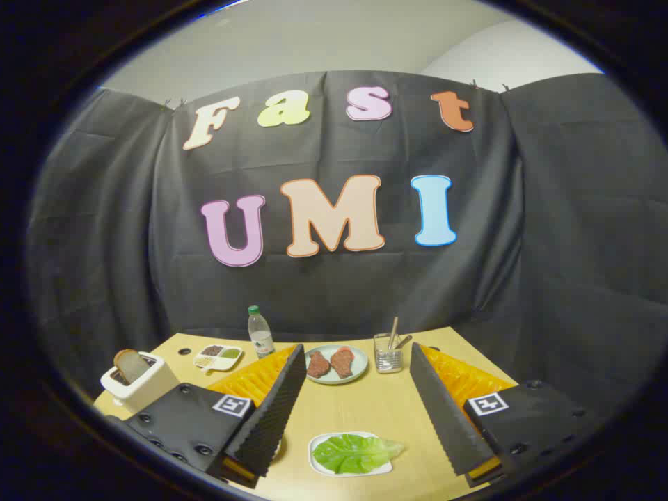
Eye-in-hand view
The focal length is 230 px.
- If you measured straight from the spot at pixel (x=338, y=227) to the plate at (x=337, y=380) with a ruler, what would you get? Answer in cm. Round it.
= 58
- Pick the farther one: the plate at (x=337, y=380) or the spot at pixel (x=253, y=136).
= spot at pixel (x=253, y=136)
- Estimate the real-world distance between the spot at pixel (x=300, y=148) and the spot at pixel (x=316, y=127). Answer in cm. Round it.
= 12
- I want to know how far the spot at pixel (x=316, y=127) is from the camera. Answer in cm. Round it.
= 78
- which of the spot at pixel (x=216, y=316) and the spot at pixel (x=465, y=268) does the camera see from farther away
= spot at pixel (x=216, y=316)
